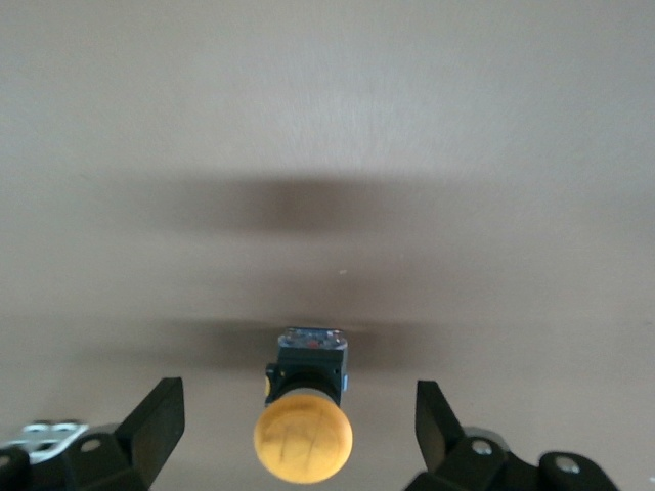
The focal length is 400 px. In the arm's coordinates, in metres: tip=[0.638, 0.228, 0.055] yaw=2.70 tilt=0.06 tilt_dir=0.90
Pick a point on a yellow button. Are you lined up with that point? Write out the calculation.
Yellow button: pixel (302, 435)
Going straight down, the gripper lands at: (304, 391)
Offset right in the picture ≈ 0.001 m
Offset up in the picture ≈ -0.006 m
Picture right, in the arm's axes = (cos(yaw), sin(yaw)) = (cos(2.70), sin(2.70)) = (-0.904, 0.427)
Picture up, in the arm's axes = (-sin(yaw), cos(yaw)) = (-0.427, -0.904)
Move = offset right × picture right + offset up × picture up = 0.001 × (-0.904, 0.427) + (-0.006) × (-0.427, -0.904) = (0.002, 0.006) m
Goal = tip + move = (0.638, 0.228) + (0.002, 0.006) = (0.640, 0.234) m
Distance to move = √(0.002² + 0.006²) = 0.006 m
Lined up (within 0.02 m)? 0.006 < 0.02, so yes
